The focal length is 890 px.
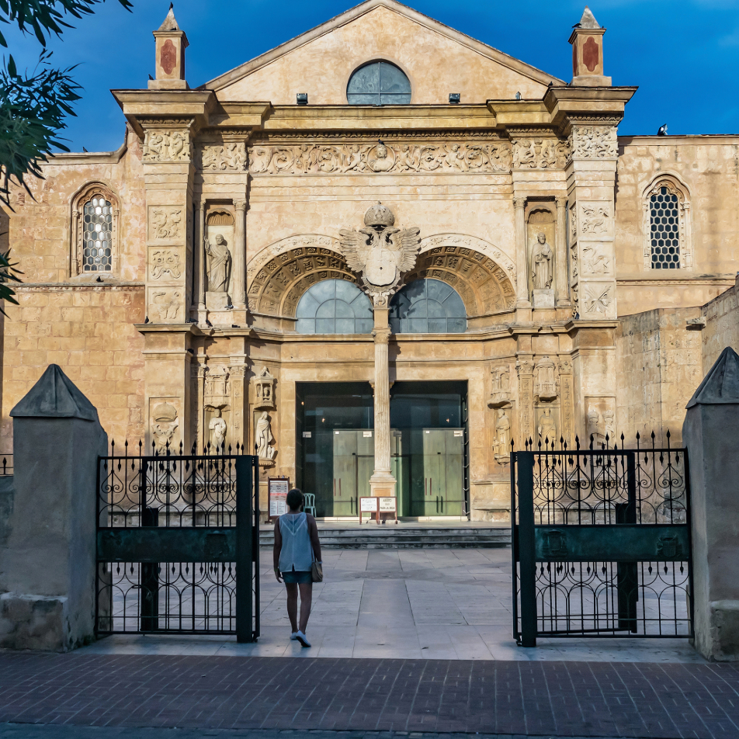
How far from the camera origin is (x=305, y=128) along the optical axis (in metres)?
24.3

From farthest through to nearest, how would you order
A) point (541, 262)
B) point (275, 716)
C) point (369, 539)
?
point (541, 262), point (369, 539), point (275, 716)

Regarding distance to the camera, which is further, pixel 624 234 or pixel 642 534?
pixel 624 234

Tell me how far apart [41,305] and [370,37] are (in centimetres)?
1208

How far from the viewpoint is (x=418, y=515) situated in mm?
25126

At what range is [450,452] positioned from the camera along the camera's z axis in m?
25.3

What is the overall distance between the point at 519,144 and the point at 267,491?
11.6 metres

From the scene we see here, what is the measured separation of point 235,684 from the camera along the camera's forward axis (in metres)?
7.79

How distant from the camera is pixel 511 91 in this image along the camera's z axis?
25.1m

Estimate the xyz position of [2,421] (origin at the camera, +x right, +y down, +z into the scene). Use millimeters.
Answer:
(-10337, 1477, 24905)

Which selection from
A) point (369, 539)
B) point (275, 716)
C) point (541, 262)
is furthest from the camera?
point (541, 262)

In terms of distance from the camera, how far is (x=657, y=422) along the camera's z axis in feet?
71.8

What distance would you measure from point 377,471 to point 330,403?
2912mm

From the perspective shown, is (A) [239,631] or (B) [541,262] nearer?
(A) [239,631]

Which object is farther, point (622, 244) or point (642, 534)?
point (622, 244)

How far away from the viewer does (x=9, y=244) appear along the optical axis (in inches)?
1012

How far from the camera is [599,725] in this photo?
6592mm

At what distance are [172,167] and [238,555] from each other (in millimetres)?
16290

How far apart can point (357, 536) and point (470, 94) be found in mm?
12867

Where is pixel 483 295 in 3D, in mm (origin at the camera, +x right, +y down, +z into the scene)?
(3242, -2113, 25347)

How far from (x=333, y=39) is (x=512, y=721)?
73.2ft

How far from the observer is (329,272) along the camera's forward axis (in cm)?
2546

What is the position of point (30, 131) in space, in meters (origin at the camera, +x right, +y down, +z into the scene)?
(-4.03, -2.83, 10.54)
